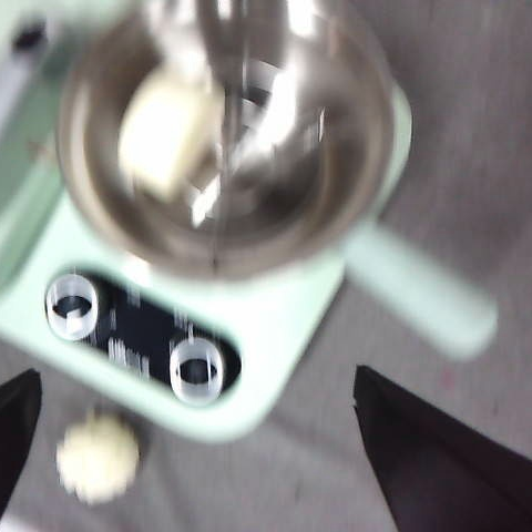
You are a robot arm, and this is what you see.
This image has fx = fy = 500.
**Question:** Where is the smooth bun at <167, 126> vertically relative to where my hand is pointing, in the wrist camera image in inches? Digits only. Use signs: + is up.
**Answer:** 1.8

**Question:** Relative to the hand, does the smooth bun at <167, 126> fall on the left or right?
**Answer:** left

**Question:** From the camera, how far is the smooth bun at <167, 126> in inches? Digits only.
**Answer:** 9.5

